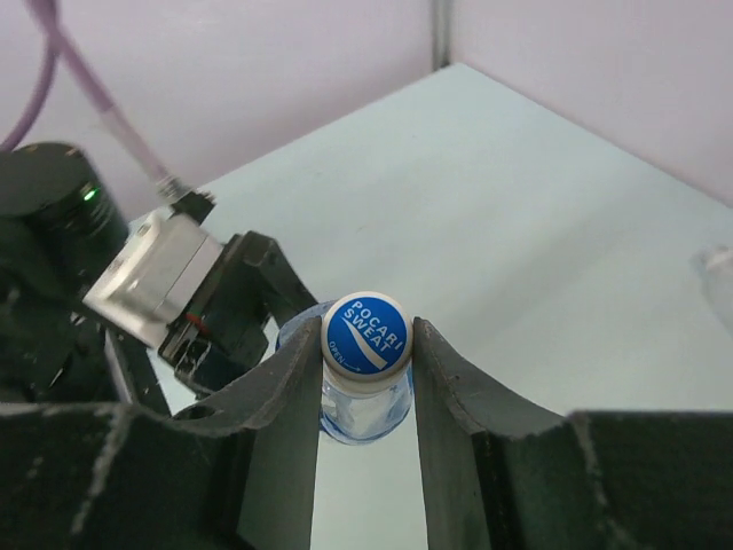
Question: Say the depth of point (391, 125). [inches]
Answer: 29.0 inches

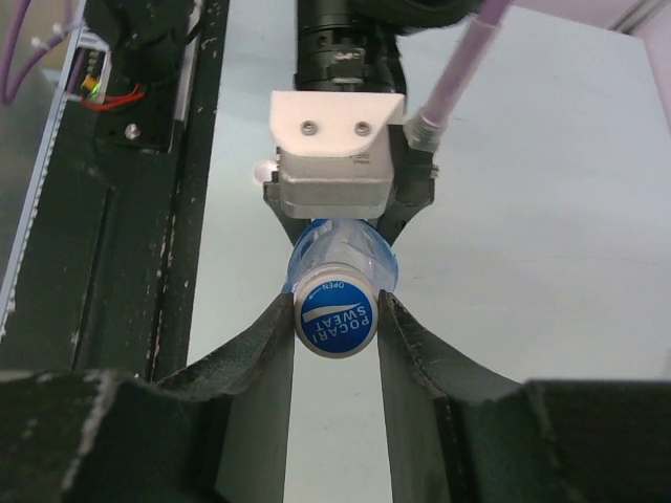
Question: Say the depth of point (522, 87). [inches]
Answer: 23.9 inches

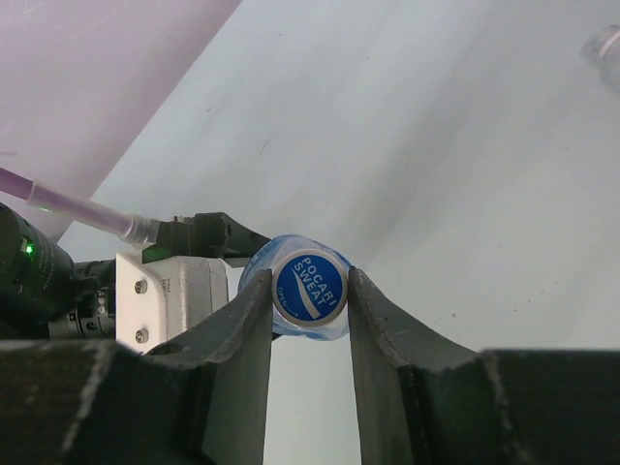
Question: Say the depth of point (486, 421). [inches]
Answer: 1.5 inches

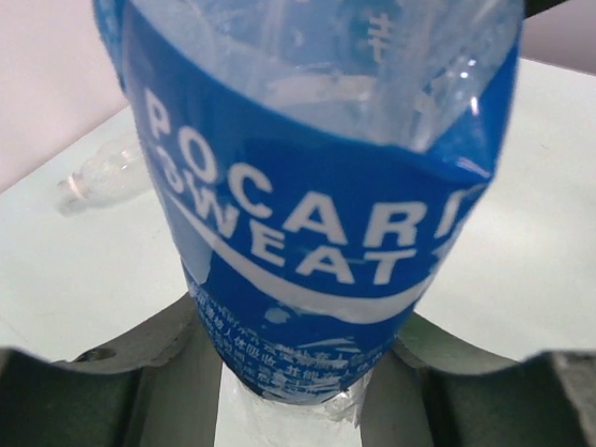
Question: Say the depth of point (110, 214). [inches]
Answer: 19.3 inches

